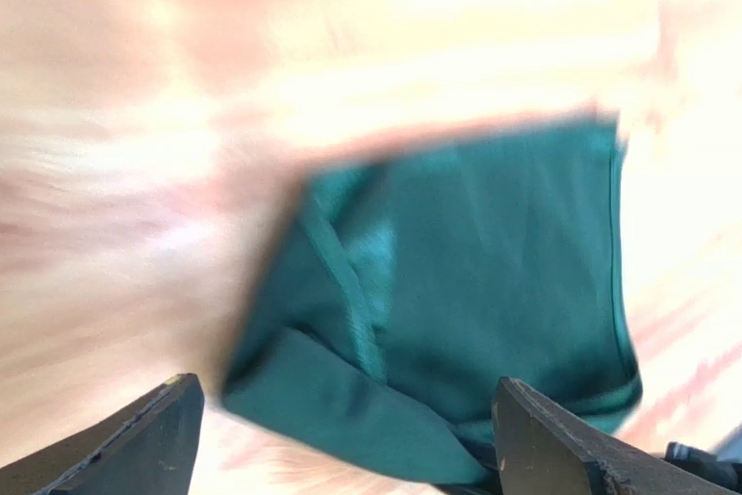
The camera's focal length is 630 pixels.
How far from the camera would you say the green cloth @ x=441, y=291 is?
I'd estimate 27.9 centimeters.
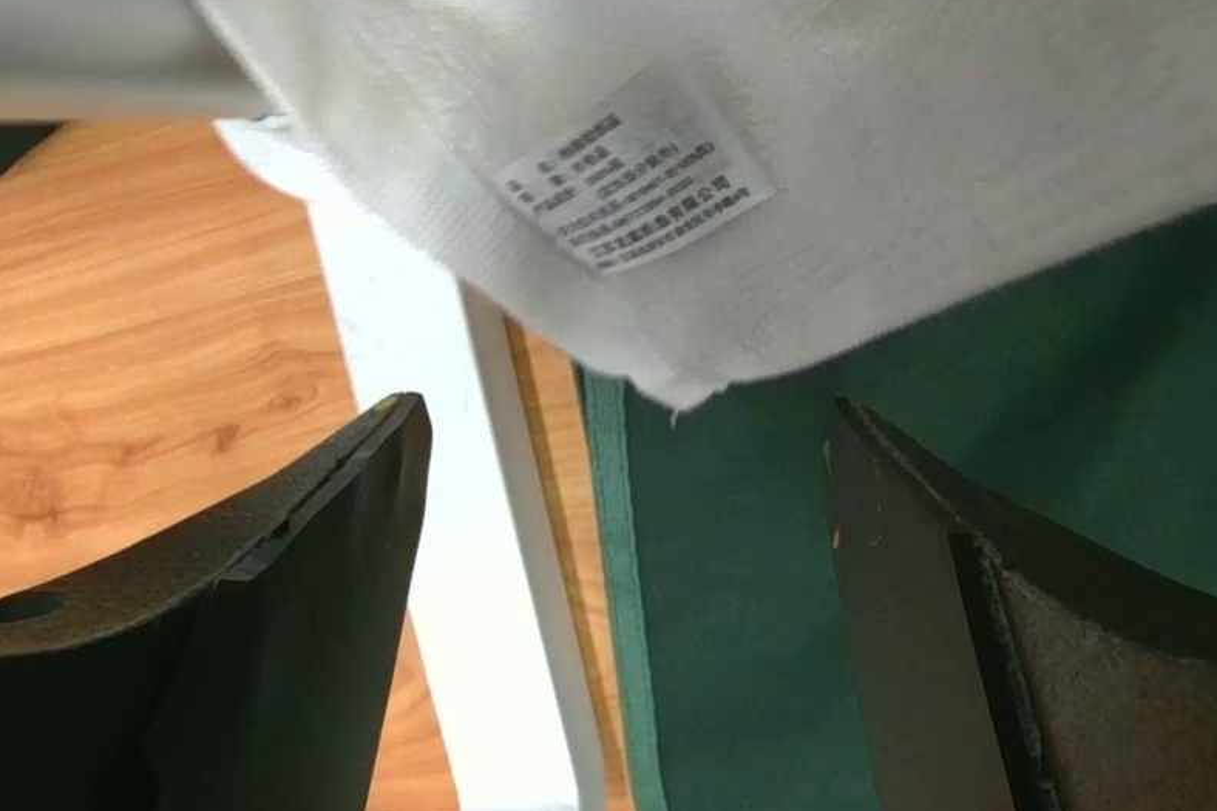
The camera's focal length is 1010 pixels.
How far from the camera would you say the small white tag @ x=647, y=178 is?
I'd estimate 15.6 centimeters.
